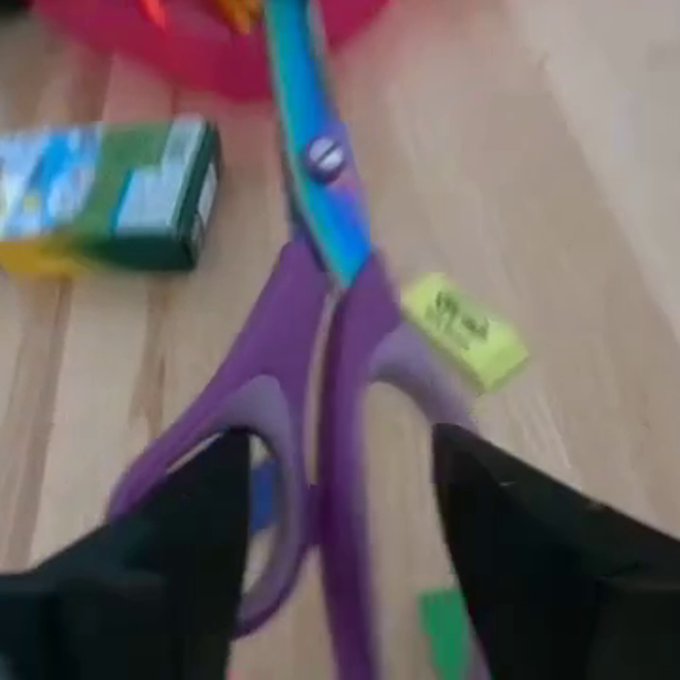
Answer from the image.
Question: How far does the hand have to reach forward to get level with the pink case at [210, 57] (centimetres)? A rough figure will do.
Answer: About 25 centimetres along the axis.

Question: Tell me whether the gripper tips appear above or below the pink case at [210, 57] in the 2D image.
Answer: The gripper tips appear below the pink case at [210, 57] in the 2D image.

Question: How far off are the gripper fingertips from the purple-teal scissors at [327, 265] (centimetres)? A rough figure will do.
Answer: 3 centimetres, roughly.

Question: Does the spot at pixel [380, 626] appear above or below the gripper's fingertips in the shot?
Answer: The spot at pixel [380, 626] appears below the gripper's fingertips in the shot.

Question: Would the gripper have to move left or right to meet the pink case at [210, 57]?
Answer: For the pink case at [210, 57], it's left.

